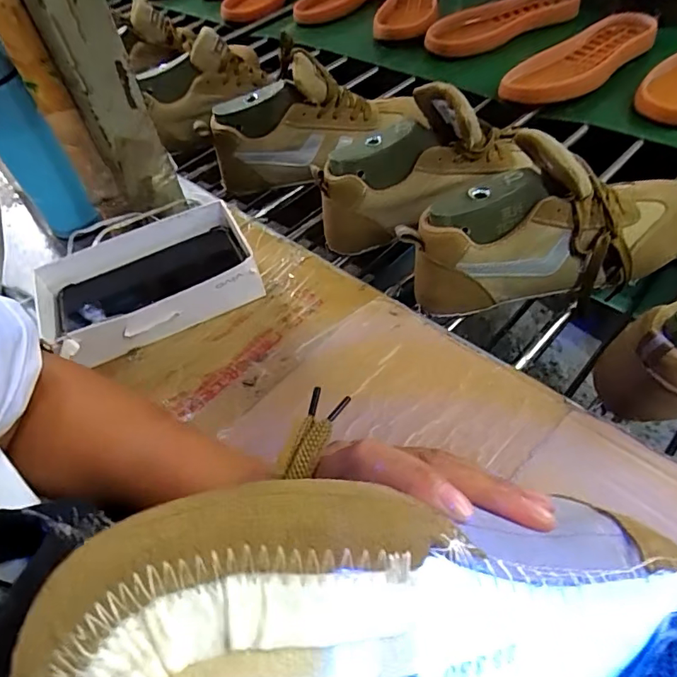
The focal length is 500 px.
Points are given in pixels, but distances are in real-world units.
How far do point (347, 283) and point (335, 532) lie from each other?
0.353m

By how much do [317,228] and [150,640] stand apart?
53.0 cm

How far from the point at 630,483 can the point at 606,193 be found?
26.0cm

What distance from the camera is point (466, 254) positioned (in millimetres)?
425

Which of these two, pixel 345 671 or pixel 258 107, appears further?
pixel 258 107

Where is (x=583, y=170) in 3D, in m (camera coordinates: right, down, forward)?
(0.207, -0.142, 0.426)

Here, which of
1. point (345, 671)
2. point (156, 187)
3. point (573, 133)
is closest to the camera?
point (345, 671)

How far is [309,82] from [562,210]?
32.6cm

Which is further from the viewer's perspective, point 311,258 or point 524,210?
point 311,258

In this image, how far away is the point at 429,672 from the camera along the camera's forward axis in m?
0.147

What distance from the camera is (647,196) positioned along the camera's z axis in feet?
1.545

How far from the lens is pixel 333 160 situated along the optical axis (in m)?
0.486

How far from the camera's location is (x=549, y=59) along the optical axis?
77.0 cm

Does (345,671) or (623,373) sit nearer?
(345,671)

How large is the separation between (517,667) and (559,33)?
962 millimetres

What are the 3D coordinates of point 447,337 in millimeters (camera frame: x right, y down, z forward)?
(92, -1, 420)

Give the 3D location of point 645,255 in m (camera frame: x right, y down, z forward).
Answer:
(0.278, -0.075, 0.458)

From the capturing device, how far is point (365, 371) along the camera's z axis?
403 millimetres

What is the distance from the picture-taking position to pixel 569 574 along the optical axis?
0.184 m

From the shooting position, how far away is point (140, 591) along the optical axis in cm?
12.2

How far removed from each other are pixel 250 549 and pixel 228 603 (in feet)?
0.045

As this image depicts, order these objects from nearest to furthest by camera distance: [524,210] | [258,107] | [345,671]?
1. [345,671]
2. [524,210]
3. [258,107]

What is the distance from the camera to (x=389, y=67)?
849mm
